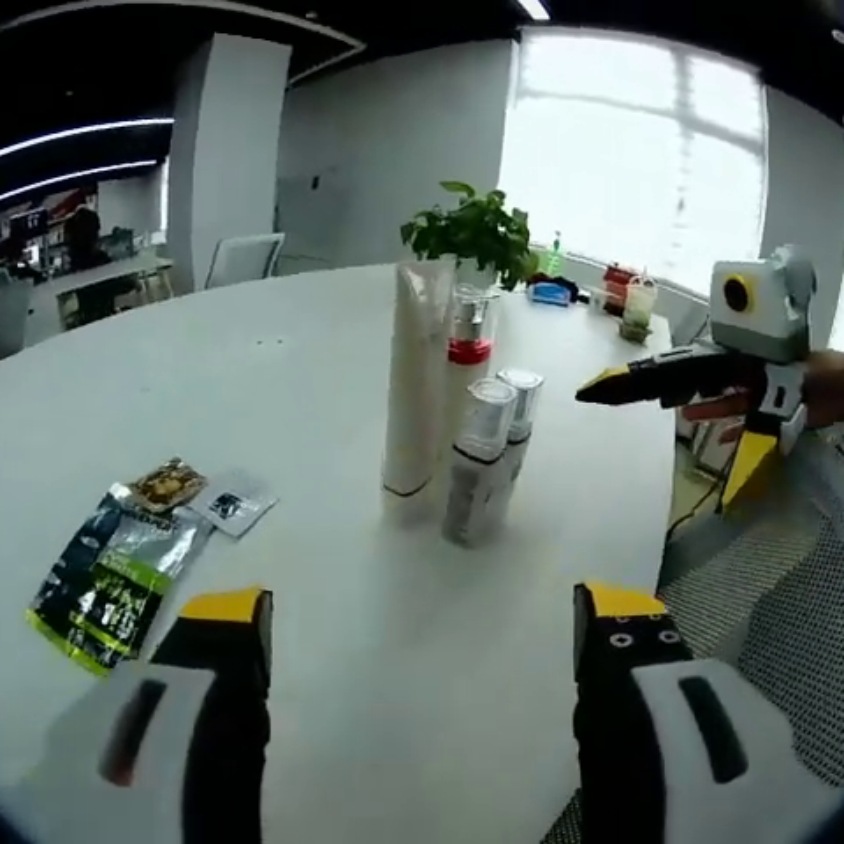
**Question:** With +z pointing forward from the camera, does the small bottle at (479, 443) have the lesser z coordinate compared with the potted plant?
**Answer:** Yes

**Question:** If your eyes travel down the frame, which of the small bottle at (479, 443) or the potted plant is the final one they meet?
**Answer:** The small bottle

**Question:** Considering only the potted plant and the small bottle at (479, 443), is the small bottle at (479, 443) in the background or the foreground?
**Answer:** The foreground

